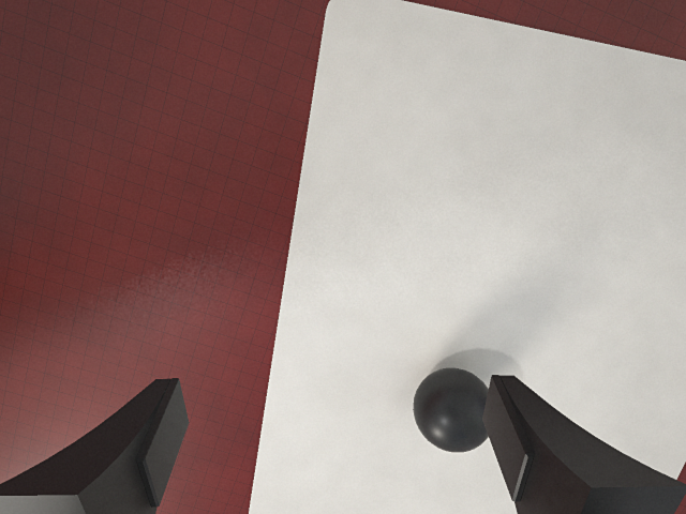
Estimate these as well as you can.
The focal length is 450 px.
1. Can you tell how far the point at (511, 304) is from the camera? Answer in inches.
about 13 in
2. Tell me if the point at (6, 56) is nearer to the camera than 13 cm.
no
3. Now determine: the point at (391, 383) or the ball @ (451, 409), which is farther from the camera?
the point at (391, 383)
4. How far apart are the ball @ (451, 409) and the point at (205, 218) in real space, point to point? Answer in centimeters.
about 21 cm
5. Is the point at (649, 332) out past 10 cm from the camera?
yes
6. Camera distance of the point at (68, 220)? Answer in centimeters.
about 30 cm
